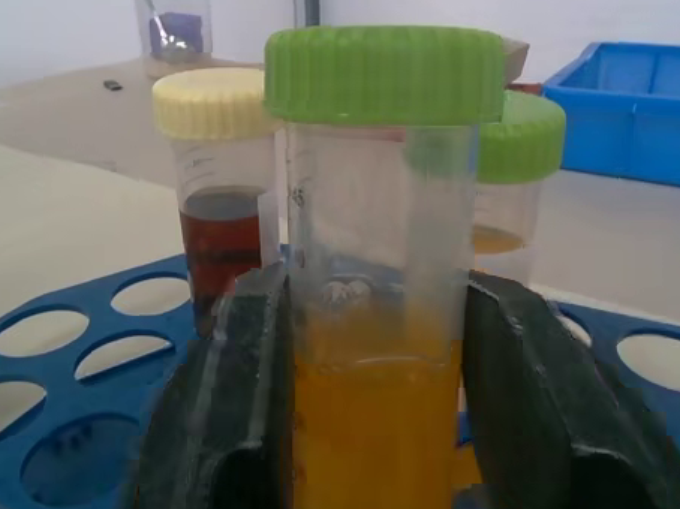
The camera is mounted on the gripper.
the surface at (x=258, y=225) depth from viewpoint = 0.16 meters
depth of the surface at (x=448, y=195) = 0.08 meters
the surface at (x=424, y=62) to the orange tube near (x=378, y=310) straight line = 0.03 meters
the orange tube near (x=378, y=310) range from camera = 0.08 meters
